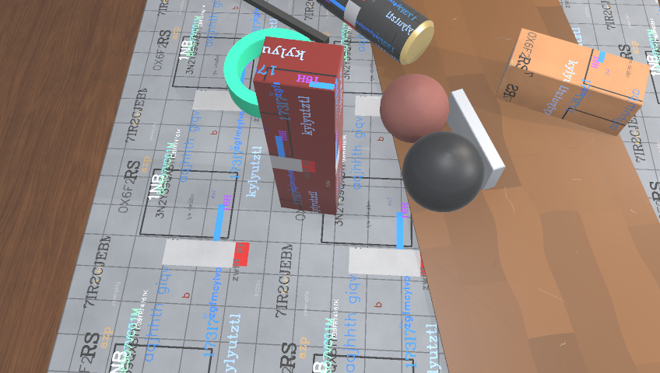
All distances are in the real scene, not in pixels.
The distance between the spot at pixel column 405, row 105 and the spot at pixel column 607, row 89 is 8 inches.
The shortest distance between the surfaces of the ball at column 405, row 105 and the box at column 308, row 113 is 2 inches.
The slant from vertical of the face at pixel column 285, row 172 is 0 degrees.
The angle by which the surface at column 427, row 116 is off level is 50 degrees.
